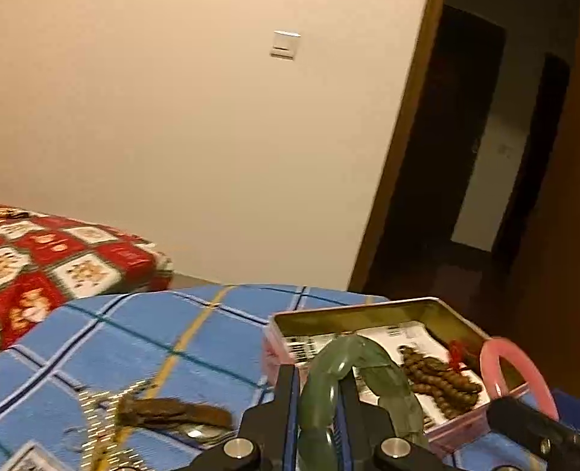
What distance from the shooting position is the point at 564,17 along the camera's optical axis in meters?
2.226

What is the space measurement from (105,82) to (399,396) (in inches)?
59.44

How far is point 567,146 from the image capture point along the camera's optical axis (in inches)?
50.27

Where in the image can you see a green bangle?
[319,439]

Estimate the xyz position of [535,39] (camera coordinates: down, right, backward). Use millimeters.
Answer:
(-1789, 2053, -2369)

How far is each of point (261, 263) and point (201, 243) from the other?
0.826 feet

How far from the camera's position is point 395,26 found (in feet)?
3.737

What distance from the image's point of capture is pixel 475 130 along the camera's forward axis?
2697 millimetres

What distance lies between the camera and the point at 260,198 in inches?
53.93

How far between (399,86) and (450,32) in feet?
6.241

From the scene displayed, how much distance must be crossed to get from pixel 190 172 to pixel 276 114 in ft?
1.250

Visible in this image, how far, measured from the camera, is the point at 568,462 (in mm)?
88

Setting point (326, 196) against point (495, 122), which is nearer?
point (326, 196)

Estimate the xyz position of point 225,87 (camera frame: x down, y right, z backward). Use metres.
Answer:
(-0.533, -0.234, -1.248)

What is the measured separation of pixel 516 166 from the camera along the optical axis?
9.002 ft

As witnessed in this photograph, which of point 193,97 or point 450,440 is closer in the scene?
point 450,440

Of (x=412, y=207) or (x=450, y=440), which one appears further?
(x=412, y=207)

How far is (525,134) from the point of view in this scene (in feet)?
8.691
